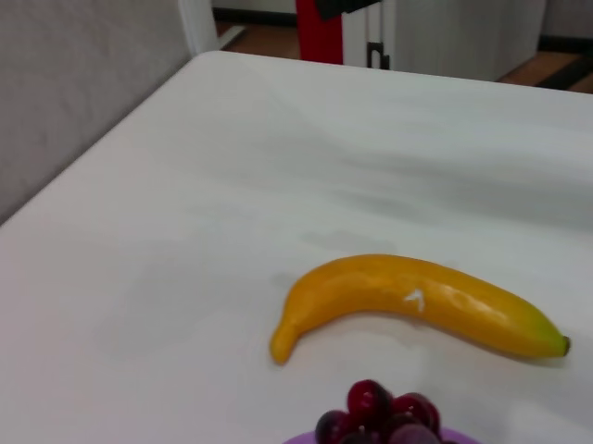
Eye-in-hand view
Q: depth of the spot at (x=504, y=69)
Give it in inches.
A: About 80.6 inches
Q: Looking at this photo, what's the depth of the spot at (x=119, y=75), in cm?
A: About 69.4 centimeters
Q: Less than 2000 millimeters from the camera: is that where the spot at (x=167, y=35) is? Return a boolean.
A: True
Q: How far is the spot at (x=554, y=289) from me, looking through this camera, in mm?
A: About 450 millimeters
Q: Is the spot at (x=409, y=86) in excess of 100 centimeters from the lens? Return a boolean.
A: False
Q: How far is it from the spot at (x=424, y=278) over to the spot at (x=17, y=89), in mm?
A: About 429 millimeters
